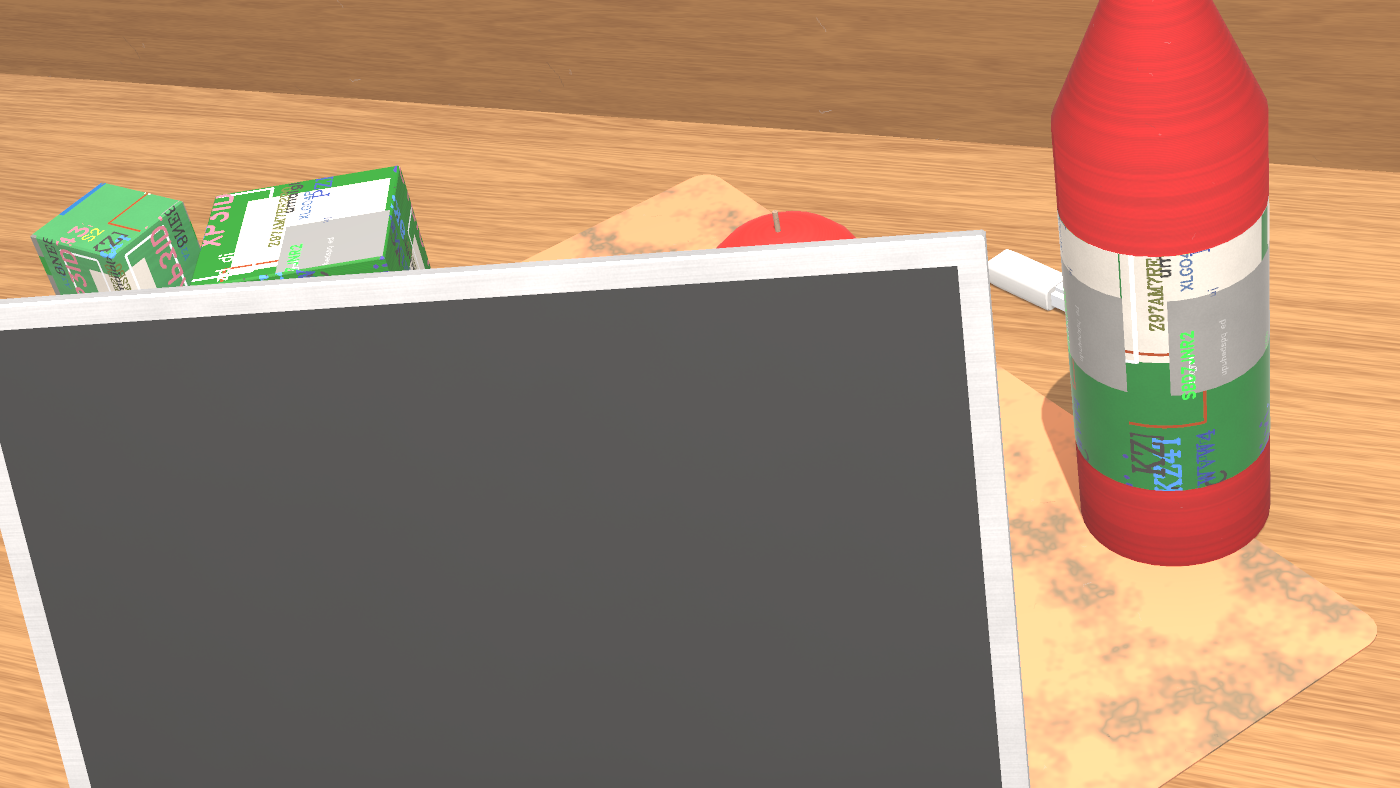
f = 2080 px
hey which is further back, the point at (233,168) or the plug at (1027,279)
Use a full sentence.
=> Of the pair the point at (233,168) and the plug at (1027,279), the one farther out is the point at (233,168).
how far the point at (233,168) from the plug at (1027,279)
In m, please. Use a full sentence.
=> The point at (233,168) and the plug at (1027,279) sit about 0.496 meters from each other.
Checking: how far is the point at (122,346) from my camera right now? In m, please. Use a full sentence.
=> The distance from the camera to the point at (122,346) comes out to 0.705 meters.
How long would a straight line from the point at (491,176) to the point at (627,762) be? In m, please. Use a full sentence.
=> From the point at (491,176) to the point at (627,762) it is 0.502 meters.
